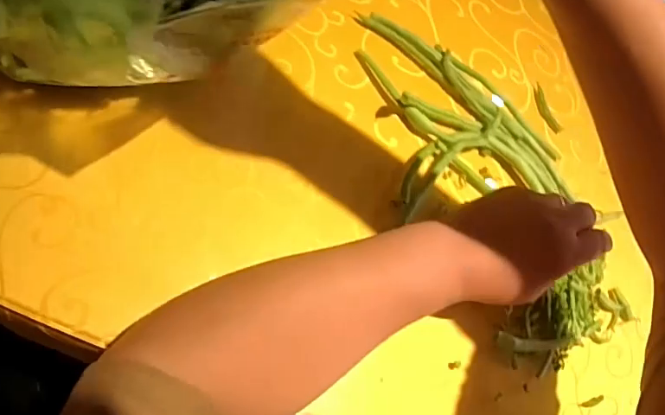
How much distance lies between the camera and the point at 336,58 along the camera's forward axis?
0.433 m

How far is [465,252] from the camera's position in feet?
1.083

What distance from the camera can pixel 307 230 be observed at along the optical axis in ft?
1.212

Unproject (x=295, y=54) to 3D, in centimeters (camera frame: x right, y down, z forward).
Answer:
(-2.9, -12.6, 42.3)

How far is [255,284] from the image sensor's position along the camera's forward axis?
29.5 centimetres

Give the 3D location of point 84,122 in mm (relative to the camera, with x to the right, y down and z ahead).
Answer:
(-172, -64, 340)

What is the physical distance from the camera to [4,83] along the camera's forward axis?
0.323 metres

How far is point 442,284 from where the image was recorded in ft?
1.072

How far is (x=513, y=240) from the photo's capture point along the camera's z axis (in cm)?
33.4

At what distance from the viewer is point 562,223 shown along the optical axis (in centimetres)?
32.7

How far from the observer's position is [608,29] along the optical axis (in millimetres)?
199
